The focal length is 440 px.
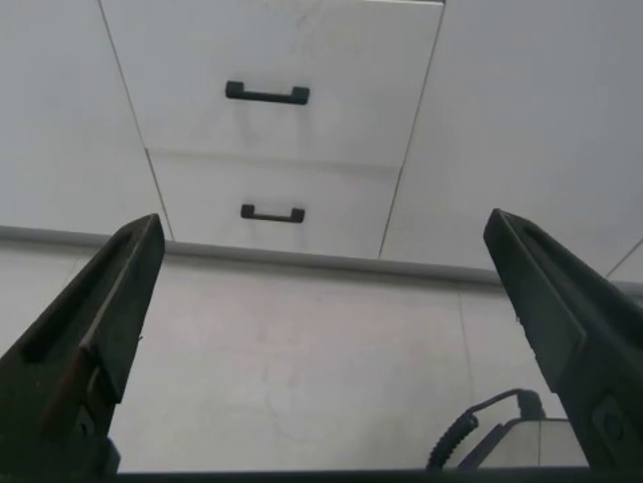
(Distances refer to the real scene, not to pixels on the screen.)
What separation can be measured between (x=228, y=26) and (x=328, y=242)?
1.242 feet

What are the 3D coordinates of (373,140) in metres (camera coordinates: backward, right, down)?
(-0.591, 0.067, -0.135)

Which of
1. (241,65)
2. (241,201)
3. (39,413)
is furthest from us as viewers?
(241,201)

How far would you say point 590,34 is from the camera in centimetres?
48.1

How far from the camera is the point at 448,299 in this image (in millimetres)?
853

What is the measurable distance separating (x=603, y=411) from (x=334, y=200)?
602 millimetres

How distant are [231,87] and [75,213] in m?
0.405

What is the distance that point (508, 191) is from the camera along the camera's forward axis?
2.131ft

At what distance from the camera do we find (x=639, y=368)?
7.9 cm

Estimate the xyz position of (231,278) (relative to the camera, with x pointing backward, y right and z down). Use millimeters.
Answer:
(-837, -176, 70)

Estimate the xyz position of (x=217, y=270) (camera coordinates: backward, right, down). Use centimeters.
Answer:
(-84.6, -20.5, 5.5)

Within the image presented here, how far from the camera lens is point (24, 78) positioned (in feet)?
1.775

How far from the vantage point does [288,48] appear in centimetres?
50.0

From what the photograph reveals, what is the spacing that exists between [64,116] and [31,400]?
63.0 cm

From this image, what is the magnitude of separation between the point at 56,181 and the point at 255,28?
1.402ft

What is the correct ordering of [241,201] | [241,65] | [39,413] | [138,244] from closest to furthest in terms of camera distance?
[39,413]
[138,244]
[241,65]
[241,201]

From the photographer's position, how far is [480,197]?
663 millimetres

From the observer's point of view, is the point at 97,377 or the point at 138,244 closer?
the point at 97,377

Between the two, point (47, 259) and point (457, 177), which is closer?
point (457, 177)

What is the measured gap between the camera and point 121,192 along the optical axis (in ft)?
2.255

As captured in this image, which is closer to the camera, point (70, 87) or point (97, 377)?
point (97, 377)

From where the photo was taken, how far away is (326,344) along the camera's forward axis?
77.4cm

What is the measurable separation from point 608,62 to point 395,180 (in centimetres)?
27.6
